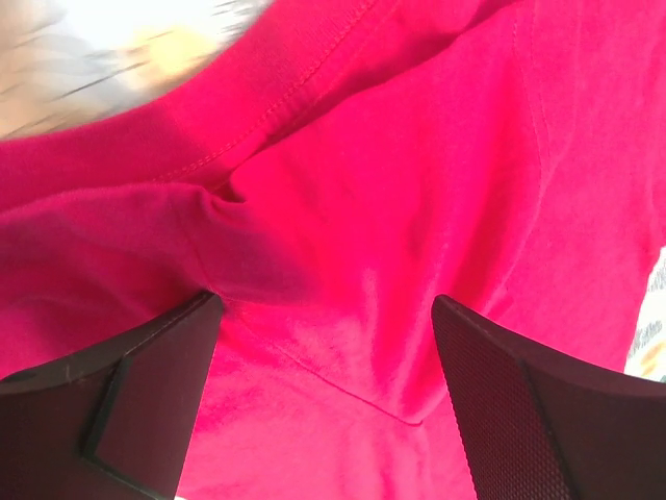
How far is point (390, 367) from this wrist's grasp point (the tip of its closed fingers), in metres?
0.06

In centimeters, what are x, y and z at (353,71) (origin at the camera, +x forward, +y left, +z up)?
(12.8, -0.9, 5.7)

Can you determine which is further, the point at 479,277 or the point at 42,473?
the point at 479,277

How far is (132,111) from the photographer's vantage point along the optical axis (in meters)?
0.11

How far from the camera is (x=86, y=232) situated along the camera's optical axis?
0.369 feet

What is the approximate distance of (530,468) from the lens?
0.08 m

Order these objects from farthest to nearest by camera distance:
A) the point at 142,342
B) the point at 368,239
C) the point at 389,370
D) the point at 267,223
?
the point at 389,370 → the point at 368,239 → the point at 267,223 → the point at 142,342

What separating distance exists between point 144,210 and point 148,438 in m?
0.06

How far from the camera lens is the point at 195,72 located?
110 mm

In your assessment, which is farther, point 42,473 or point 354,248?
point 354,248

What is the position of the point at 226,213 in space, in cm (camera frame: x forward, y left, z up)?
(12.4, 3.0, 1.2)

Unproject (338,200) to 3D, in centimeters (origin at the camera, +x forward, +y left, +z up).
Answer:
(13.8, -0.5, 1.8)

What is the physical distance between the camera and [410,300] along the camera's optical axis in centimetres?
16.9

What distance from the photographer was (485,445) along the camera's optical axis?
0.326 feet

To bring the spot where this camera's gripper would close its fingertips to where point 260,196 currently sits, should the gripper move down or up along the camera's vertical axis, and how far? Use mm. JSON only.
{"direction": "up", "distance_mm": 36}

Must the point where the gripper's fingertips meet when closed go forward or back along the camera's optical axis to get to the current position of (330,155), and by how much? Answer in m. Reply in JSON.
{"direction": "back", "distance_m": 0.019}

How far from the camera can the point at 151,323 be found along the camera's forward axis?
0.360 ft

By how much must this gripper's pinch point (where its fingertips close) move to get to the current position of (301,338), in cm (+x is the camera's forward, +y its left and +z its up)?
(0.5, 0.8, -1.4)

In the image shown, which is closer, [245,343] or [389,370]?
[245,343]

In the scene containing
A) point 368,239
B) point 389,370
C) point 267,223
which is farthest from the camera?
point 389,370

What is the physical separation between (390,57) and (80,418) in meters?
0.13

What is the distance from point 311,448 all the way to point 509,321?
13.9cm

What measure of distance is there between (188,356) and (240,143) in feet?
0.22

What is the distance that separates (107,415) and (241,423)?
104 millimetres

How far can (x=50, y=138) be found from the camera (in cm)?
10.3

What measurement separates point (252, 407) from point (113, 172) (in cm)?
10.8

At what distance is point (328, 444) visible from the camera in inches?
7.94
